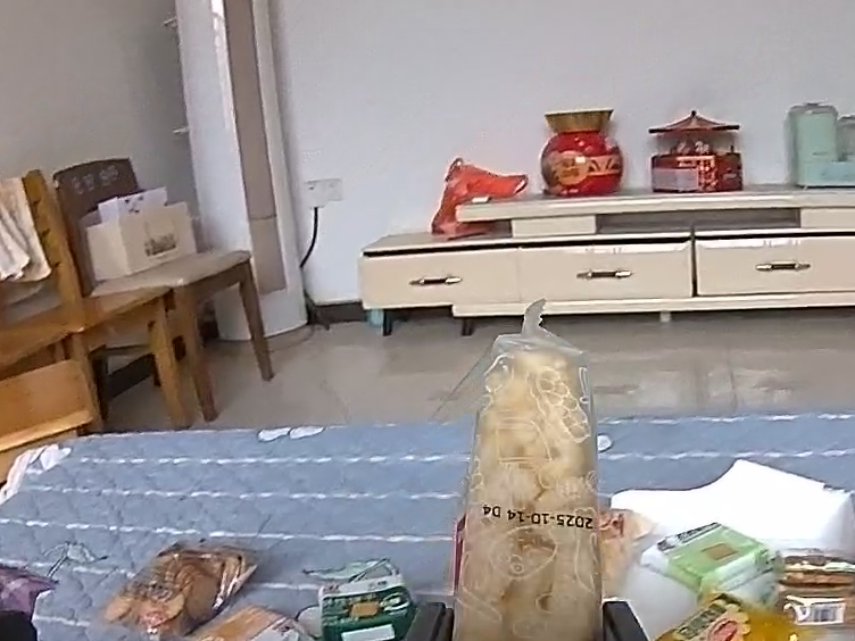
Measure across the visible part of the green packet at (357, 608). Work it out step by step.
Real size ≈ 5.2 cm
Endpoints: (319, 615), (412, 599)
Size in pixels = sqrt((412 - 319)^2 + (615 - 599)^2) = 94 px
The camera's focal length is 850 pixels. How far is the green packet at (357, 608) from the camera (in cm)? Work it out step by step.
Distance from the camera = focal length * real size / size in pixels = 850 * 5.2 / 94 = 47.0 cm
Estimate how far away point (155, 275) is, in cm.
212.0
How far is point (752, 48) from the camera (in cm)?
243.7
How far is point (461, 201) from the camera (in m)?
2.739
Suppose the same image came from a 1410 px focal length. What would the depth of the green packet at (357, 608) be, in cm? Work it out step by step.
Distance from the camera = focal length * real size / size in pixels = 1410 * 5.2 / 94 = 78.0 cm
